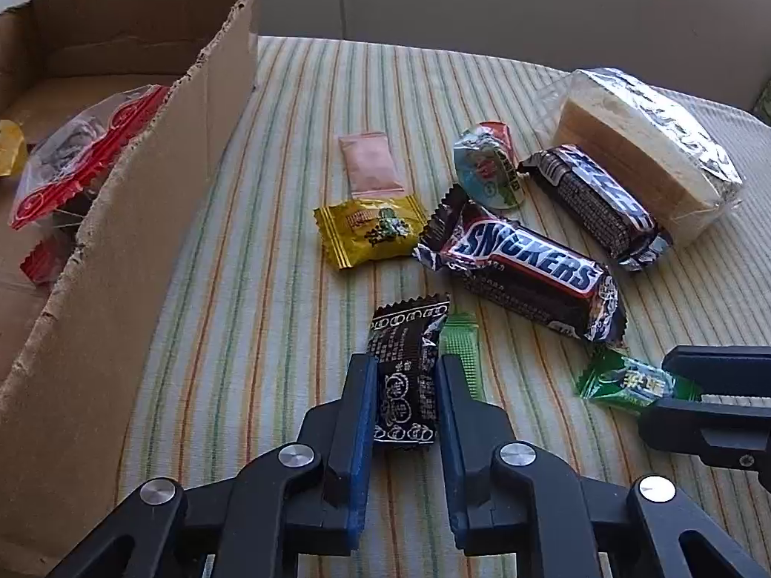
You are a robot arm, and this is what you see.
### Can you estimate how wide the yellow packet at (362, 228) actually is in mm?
Roughly 23 millimetres

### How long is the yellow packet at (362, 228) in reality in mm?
Roughly 41 millimetres

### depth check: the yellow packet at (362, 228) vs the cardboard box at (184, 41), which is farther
The cardboard box

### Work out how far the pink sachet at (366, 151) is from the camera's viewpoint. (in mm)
Roughly 198 millimetres

